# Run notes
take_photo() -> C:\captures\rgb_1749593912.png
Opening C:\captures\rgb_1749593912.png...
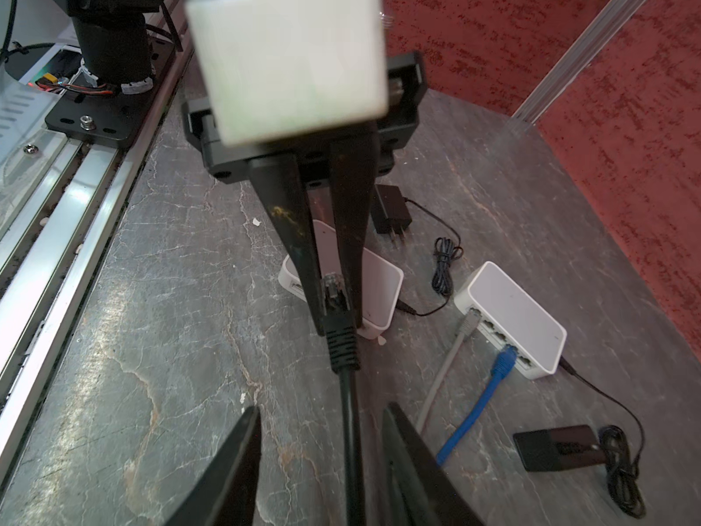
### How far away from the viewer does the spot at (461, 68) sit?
about 66.0 cm

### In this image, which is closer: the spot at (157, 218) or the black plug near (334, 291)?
the black plug near (334, 291)

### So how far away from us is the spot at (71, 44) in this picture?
about 29.9 cm

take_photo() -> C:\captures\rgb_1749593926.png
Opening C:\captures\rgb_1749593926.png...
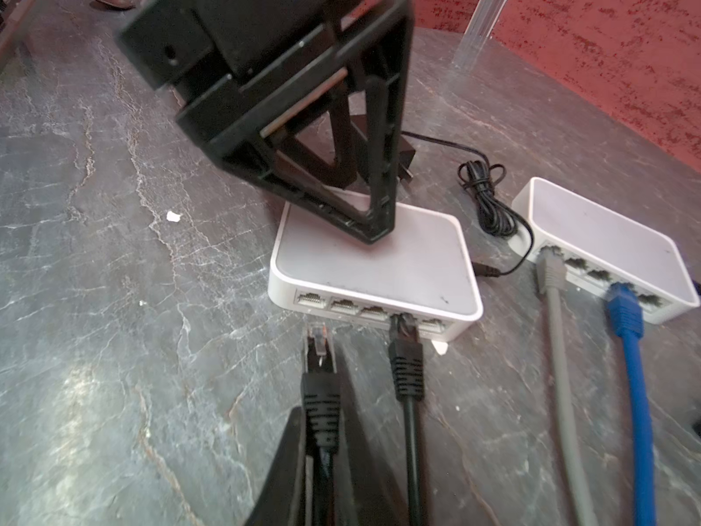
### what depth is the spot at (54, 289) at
about 11.7 cm

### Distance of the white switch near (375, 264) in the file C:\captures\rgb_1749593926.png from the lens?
about 14.8 cm

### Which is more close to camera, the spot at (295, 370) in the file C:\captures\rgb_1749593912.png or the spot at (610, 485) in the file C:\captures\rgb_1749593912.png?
the spot at (295, 370) in the file C:\captures\rgb_1749593912.png

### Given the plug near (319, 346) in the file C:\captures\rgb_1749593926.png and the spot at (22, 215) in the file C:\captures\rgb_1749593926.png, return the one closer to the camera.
the plug near (319, 346) in the file C:\captures\rgb_1749593926.png

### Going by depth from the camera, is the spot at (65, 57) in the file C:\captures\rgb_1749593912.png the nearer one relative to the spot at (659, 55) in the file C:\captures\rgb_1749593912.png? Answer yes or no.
yes

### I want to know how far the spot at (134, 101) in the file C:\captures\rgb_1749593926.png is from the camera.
about 20.7 cm

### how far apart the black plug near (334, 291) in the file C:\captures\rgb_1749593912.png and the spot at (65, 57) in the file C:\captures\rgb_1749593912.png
about 41.0 cm

